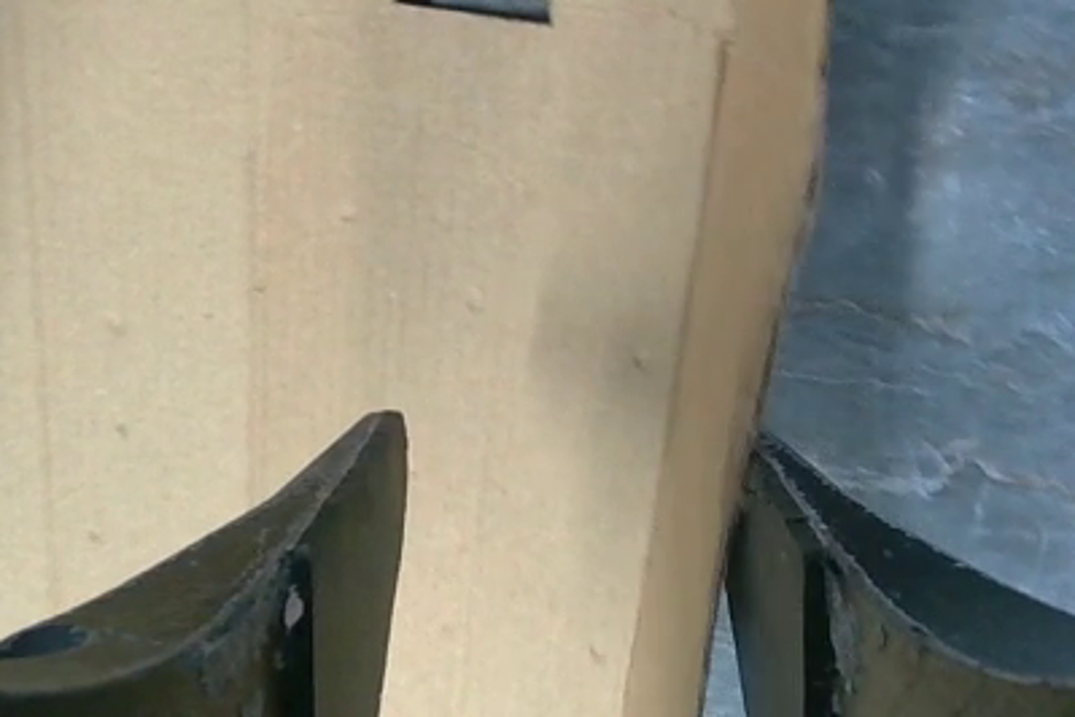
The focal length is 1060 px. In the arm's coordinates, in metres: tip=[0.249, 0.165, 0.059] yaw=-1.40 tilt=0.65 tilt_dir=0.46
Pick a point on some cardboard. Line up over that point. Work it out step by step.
Cardboard: pixel (184, 206)
Spot straight below the gripper: (609, 350)
Error right in the picture ≈ -0.083 m
Error up in the picture ≈ 0.024 m
Picture right, in the arm's axes = (cos(yaw), sin(yaw)) = (cos(-1.40), sin(-1.40)) = (0.170, -0.985)
Picture up, in the arm's axes = (-sin(yaw), cos(yaw)) = (0.985, 0.170)
Move = error right × picture right + error up × picture up = -0.083 × (0.170, -0.985) + 0.024 × (0.985, 0.170) = (0.010, 0.086) m
Goal = tip + move = (0.249, 0.165) + (0.010, 0.086) = (0.259, 0.251) m
Distance to move = √(0.010² + 0.086²) = 0.087 m
Lined up before the move (within 0.02 m)? 0.087 ≥ 0.02, so no
